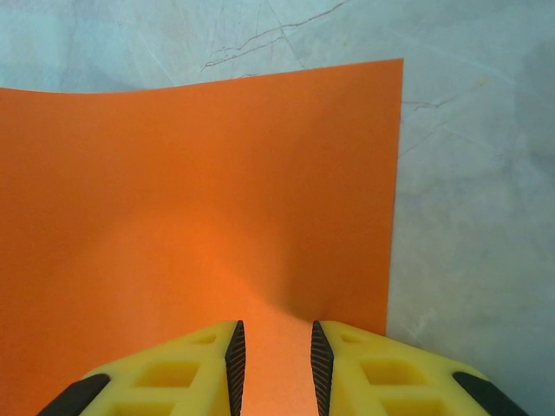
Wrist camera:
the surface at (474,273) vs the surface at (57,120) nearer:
surface at (474,273)
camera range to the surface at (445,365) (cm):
6
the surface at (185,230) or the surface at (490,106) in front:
surface at (490,106)
